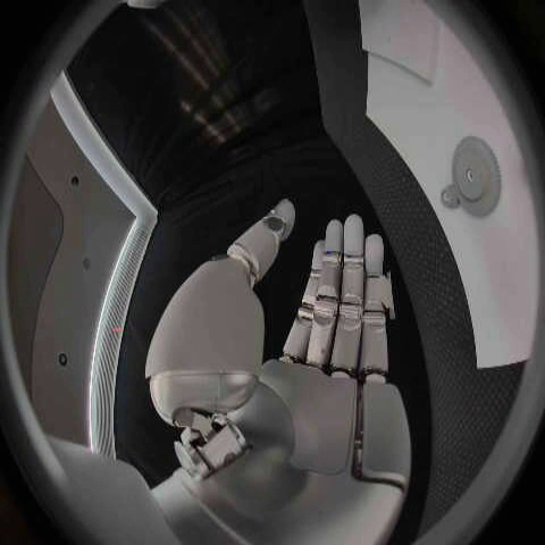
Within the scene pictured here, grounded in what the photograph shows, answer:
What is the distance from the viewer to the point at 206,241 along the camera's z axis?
1.01m

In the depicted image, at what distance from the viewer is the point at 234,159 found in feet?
3.96

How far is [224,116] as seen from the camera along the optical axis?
0.92 m

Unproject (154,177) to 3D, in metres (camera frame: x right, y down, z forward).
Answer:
(-1.303, -0.830, 1.262)

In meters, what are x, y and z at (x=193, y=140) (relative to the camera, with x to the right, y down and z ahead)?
(-0.703, -0.920, 1.044)

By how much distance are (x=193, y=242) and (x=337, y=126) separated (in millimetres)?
1084

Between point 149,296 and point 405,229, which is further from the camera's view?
point 149,296

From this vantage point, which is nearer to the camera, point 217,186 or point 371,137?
point 371,137

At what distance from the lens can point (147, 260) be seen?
1.36 metres

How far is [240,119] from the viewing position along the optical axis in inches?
37.92

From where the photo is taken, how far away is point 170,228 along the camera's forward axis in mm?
1321

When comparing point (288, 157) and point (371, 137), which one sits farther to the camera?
point (288, 157)

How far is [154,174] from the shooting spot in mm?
1226

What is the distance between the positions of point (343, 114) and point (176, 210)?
1.67 m

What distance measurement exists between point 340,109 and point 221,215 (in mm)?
909

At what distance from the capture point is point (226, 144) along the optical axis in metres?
1.13

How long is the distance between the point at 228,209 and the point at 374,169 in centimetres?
94.7

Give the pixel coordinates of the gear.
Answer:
(477, 175)
